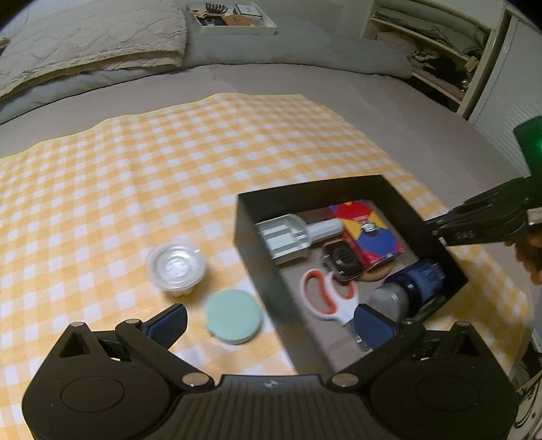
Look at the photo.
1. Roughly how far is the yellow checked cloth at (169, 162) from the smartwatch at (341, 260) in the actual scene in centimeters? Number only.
28.7
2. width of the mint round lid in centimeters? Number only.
5.1
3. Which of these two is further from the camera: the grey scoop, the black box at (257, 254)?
grey scoop
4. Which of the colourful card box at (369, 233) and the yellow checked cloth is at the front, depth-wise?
colourful card box
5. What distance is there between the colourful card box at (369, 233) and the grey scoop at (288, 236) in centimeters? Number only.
9.7
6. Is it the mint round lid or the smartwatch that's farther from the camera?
smartwatch
